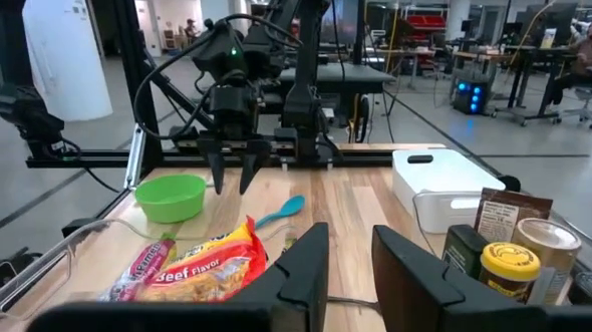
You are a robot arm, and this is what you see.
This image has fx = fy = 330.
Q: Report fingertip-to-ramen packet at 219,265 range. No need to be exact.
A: 21 centimetres
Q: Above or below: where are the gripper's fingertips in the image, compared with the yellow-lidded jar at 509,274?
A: above
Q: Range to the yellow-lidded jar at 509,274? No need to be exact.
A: 30 centimetres
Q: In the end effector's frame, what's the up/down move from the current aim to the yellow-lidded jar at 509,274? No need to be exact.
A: down 13 centimetres
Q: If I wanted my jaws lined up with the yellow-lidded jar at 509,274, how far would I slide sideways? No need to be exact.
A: right 16 centimetres
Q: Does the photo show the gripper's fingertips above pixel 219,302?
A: yes
